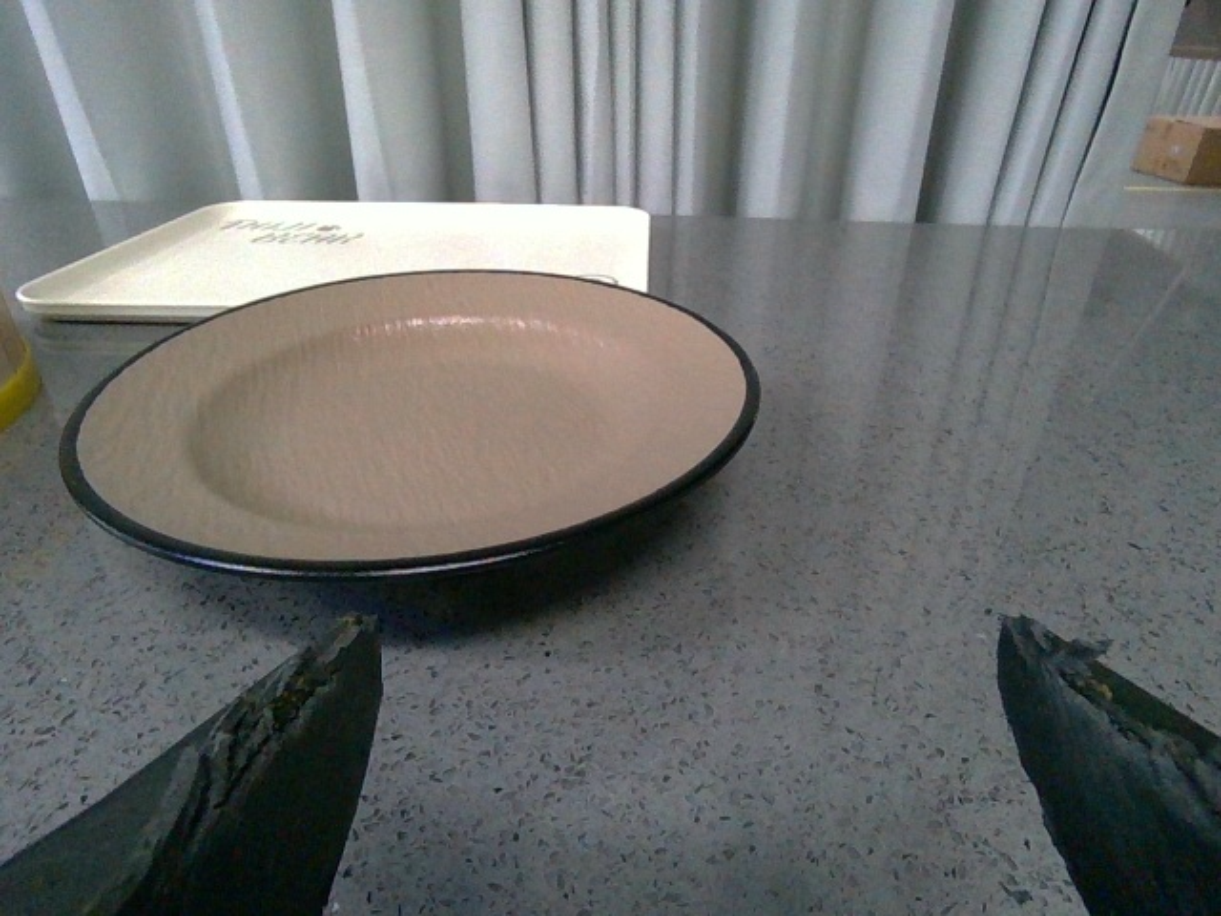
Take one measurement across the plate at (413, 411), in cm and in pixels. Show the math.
Physical span ≈ 21.2 cm
Edges: (64, 437), (756, 409)
Span in pixels = √((756 − 64)² + (437 − 409)²) = 693 px
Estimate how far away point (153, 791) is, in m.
0.067
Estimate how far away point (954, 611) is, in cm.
23.2
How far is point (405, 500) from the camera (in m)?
0.259
